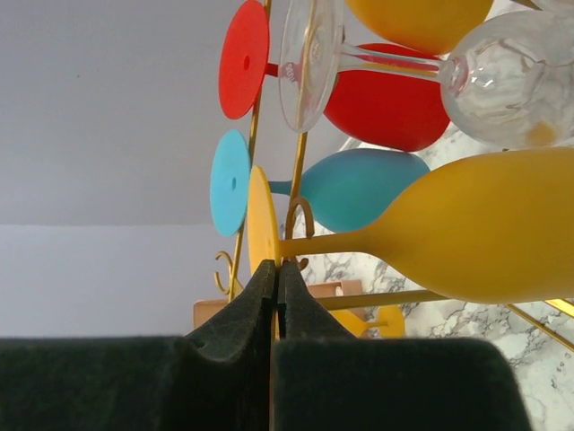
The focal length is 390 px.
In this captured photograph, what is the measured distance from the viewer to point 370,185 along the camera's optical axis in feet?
1.007

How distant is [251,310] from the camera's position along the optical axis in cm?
9.3

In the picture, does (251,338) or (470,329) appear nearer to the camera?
(251,338)

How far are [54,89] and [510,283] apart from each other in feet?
2.157

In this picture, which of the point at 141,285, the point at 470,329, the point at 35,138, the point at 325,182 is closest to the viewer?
the point at 325,182

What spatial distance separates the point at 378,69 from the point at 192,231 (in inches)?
39.27

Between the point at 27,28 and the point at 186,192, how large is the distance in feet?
1.616

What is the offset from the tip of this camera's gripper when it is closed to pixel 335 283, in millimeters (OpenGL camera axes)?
(98, -114, -617)

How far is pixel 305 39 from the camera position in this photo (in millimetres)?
179

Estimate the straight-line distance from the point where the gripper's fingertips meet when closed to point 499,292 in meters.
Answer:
0.100

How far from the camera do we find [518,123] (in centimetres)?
19.4

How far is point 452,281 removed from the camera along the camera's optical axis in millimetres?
171

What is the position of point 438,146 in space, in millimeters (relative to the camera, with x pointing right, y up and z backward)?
(221, 100, -563)

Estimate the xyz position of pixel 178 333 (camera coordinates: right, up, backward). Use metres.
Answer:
(-0.279, -0.302, -1.000)

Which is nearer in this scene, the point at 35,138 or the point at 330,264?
the point at 35,138

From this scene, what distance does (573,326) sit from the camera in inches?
14.77

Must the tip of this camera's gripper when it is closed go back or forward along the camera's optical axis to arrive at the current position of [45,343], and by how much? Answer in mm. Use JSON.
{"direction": "back", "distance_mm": 115}

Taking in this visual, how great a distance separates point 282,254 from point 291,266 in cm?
1.6

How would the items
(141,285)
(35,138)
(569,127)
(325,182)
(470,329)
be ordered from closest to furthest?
(569,127), (325,182), (470,329), (35,138), (141,285)

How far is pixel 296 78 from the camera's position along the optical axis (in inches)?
7.33

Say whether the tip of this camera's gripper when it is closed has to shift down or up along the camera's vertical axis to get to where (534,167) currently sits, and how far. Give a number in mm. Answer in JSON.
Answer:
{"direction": "up", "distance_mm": 41}

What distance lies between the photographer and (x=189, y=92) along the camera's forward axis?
63.7 centimetres

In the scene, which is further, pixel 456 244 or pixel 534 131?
pixel 534 131

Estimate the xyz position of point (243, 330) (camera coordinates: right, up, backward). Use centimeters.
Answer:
(-0.9, -2.4, -8.1)

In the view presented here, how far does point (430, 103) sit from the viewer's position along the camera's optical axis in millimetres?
298

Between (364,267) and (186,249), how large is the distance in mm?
562

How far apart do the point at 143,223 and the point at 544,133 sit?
1.021 metres
